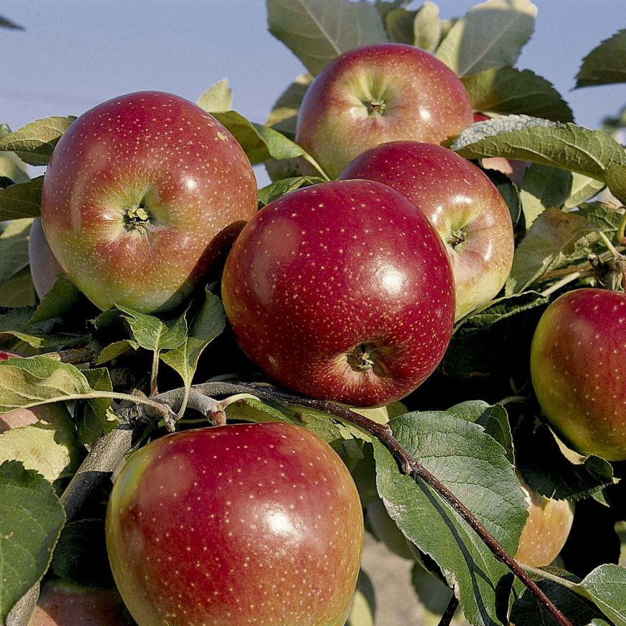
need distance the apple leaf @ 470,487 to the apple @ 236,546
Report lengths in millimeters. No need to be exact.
88 mm
